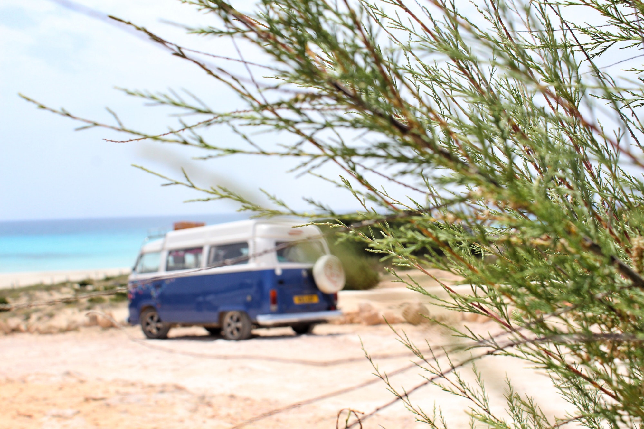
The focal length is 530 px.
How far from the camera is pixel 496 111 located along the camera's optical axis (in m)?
1.10

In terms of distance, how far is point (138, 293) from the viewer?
11.0 m

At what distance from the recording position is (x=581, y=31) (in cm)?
204

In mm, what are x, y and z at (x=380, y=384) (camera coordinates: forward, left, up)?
(5441, -597, -1745)

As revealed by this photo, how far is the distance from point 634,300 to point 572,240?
0.37 metres

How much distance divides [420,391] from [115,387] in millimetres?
3093

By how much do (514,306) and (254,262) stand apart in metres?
7.93

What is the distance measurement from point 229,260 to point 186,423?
348 centimetres

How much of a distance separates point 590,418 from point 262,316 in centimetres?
737

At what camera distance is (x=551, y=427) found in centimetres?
186

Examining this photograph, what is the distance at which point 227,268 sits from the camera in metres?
9.15

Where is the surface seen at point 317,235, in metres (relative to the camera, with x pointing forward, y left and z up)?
(1.07, 0.01, -0.04)

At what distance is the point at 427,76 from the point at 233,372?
16.6ft

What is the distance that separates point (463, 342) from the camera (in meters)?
1.22

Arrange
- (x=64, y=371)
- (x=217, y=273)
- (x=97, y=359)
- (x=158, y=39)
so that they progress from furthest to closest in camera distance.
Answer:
(x=217, y=273), (x=97, y=359), (x=64, y=371), (x=158, y=39)

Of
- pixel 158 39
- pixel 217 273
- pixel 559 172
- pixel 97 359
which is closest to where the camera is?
pixel 158 39

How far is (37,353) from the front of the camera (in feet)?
29.1

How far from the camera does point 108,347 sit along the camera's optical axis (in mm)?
9258

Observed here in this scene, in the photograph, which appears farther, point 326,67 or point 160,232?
point 160,232

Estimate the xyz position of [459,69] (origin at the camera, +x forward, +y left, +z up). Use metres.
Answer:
(1.89, -0.49, 0.52)

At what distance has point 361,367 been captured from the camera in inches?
256

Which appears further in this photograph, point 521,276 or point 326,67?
point 326,67
